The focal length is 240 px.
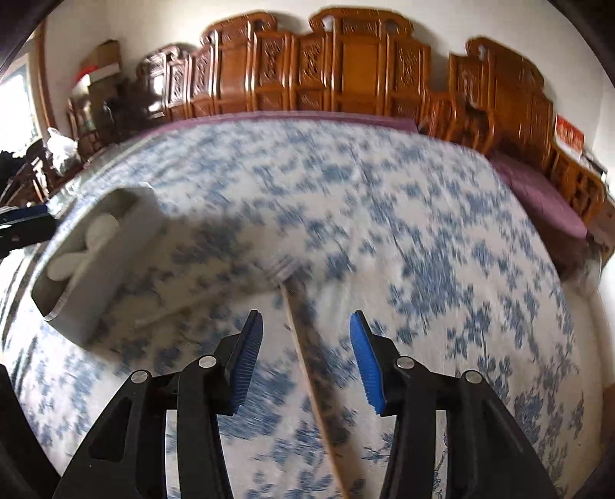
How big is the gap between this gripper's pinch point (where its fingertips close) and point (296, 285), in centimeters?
7.5

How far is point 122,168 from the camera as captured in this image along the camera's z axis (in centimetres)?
46.0

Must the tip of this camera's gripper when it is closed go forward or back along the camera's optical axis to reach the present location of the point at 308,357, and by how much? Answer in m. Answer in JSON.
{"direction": "forward", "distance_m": 0.030}

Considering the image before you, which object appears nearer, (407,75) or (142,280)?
(142,280)

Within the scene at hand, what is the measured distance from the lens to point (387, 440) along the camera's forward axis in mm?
114

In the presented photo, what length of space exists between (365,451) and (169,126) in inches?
68.62

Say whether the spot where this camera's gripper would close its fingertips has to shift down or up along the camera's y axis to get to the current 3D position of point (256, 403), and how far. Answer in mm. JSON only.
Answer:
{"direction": "down", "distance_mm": 61}

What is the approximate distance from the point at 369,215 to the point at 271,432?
23.7 centimetres

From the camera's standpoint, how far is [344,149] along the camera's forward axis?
1.313 ft

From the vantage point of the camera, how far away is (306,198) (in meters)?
0.29

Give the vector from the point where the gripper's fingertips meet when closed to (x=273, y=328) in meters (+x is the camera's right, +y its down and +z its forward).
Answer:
(-0.026, 0.017, 0.047)

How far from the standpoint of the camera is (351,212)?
10.61 inches

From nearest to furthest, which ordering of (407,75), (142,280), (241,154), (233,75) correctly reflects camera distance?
(142,280)
(241,154)
(407,75)
(233,75)

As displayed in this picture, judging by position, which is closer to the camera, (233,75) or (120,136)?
(233,75)

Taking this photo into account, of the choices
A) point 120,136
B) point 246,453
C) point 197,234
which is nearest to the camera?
point 246,453

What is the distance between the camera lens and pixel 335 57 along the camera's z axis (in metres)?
0.85

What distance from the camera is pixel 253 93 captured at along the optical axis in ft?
3.46

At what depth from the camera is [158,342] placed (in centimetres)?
16.4

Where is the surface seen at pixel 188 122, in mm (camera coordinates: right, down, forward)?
(-728, -845, 1152)

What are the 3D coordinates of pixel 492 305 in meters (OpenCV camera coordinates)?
(0.182, 0.045, 0.175)

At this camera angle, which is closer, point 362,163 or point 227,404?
point 227,404

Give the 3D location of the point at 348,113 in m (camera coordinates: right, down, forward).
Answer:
(0.210, -0.728, 1.004)

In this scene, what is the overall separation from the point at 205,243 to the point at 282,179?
149 mm

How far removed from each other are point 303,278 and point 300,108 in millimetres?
1170

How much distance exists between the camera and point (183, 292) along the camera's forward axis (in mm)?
199

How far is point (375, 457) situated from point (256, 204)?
0.940 feet

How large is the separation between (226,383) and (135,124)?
2.14 meters
